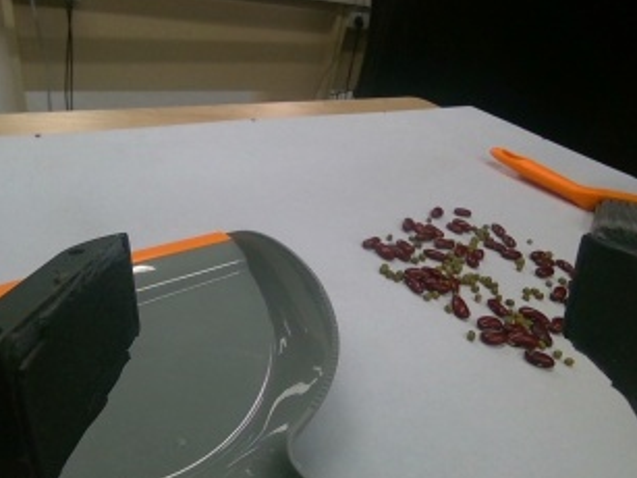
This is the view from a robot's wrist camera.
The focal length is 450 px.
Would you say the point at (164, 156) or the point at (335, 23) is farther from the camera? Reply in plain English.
The point at (335, 23) is the more distant one.
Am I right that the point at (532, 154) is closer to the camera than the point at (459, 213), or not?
No.
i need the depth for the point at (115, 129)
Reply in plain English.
Maybe 40.7 cm.
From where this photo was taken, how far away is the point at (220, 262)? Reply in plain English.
About 25.0 cm from the camera.
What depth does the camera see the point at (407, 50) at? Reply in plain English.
The camera is 132.8 cm from the point at (407, 50).
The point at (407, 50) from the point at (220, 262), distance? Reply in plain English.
~125.6 cm
